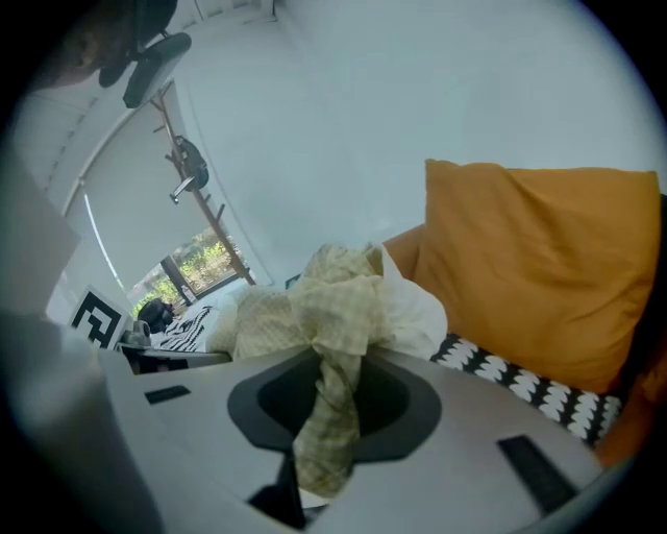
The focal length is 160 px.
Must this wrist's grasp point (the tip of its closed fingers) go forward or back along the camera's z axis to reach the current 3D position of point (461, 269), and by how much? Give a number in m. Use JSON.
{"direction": "forward", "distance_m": 0.122}

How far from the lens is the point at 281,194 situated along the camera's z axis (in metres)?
0.981

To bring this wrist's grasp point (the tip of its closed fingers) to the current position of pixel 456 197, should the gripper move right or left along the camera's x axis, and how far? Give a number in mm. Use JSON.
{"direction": "right", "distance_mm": 229}

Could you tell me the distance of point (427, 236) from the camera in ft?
0.995

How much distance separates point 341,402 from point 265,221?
114.0cm

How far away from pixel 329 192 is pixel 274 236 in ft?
1.622

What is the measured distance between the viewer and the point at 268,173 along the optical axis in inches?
36.06

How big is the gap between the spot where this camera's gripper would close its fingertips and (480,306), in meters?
0.253

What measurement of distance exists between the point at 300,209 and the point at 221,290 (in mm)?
1047

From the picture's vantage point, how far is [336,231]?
1123mm

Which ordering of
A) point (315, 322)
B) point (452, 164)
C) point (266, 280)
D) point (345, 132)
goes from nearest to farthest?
point (315, 322)
point (452, 164)
point (345, 132)
point (266, 280)

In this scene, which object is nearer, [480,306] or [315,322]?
[315,322]

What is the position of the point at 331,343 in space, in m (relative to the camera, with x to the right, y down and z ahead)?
(-0.002, 0.044, 0.086)

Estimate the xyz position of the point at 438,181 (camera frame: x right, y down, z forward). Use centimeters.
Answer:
(21.1, -17.6, 26.8)

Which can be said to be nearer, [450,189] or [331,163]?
[450,189]

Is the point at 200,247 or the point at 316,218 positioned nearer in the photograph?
the point at 316,218

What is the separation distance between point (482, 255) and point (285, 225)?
1.077 metres

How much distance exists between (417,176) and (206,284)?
2.097 metres

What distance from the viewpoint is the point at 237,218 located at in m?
0.982

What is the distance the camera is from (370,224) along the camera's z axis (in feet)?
3.700

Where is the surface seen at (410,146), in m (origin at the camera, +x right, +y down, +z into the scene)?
(0.496, -0.805, 0.842)

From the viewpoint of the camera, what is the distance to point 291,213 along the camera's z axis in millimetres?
1035

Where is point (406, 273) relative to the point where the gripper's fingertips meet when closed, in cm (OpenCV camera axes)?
(17.5, -3.7, 24.7)

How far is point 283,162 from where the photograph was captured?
0.907 m

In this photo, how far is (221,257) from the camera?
1.301 meters

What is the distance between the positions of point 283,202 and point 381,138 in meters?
0.774

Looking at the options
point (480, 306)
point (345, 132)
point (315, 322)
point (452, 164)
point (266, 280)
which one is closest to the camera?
point (315, 322)
